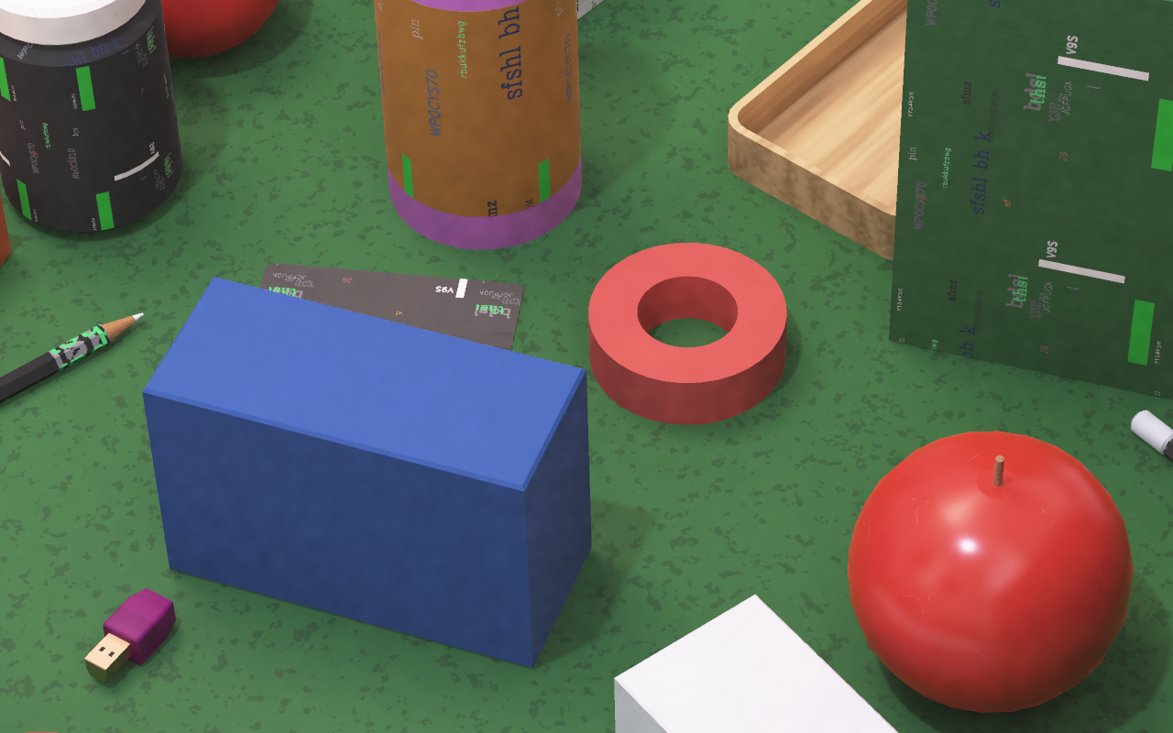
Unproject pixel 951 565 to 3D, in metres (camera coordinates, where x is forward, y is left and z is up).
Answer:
(1.026, -0.102, -0.056)

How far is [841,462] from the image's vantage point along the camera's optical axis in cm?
114.5

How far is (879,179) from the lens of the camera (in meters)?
1.229

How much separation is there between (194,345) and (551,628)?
0.136 metres

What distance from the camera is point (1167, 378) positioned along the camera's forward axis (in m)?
1.154

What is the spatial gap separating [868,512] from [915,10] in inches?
5.88

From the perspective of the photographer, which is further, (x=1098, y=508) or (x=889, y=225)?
(x=889, y=225)

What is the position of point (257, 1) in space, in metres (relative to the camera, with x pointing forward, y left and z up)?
(1.257, 0.112, 0.125)

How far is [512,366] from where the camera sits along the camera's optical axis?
106.5cm

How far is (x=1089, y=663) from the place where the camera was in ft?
3.423

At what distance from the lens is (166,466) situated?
3.554 feet

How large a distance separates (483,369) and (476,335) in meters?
0.121

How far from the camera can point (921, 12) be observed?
42.51 inches

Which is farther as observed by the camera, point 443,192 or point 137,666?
point 443,192

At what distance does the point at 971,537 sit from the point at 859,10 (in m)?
0.292

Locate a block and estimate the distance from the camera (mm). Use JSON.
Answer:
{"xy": [372, 469], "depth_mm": 1050}

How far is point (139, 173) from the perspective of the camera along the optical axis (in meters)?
1.207
